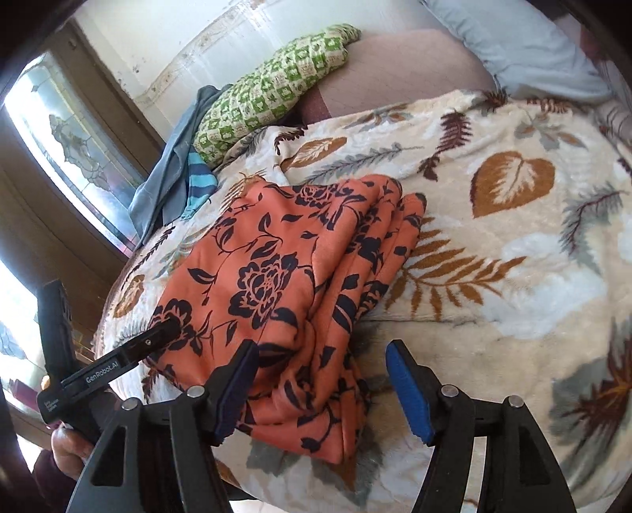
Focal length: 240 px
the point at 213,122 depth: 52.9 centimeters
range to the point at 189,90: 77.2 centimeters
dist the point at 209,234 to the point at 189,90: 110.9 centimeters
